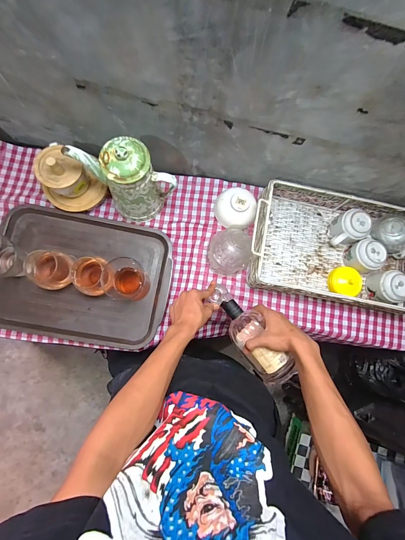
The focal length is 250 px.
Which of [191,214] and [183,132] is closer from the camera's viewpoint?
[183,132]

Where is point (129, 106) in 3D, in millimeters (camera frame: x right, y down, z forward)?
(-141, -318, 487)

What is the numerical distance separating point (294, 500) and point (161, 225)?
0.581m

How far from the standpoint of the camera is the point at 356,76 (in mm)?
350

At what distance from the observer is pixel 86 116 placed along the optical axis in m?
0.532

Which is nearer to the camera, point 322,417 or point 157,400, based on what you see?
point 157,400

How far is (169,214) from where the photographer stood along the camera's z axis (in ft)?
2.206

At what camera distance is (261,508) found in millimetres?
269

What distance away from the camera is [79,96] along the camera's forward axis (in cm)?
48.1

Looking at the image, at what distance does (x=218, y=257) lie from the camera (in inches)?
23.28

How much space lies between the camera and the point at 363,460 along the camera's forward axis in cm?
35.1

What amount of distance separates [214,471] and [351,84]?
1.811 ft

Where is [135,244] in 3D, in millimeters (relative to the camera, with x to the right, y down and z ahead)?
(-176, -67, 656)

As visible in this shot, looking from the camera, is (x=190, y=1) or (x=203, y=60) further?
(x=203, y=60)

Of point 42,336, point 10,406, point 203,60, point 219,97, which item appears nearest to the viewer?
point 203,60

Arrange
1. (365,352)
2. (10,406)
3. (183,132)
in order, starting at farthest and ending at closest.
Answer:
(10,406) → (365,352) → (183,132)

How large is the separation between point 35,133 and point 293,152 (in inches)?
24.56

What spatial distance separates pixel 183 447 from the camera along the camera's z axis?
1.055 feet

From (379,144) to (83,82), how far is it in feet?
1.806

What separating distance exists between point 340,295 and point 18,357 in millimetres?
1349

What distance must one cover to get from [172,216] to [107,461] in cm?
53.1

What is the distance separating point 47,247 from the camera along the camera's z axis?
0.630 metres

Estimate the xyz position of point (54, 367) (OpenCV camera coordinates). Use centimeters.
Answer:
(-70.5, 46.4, 119.0)
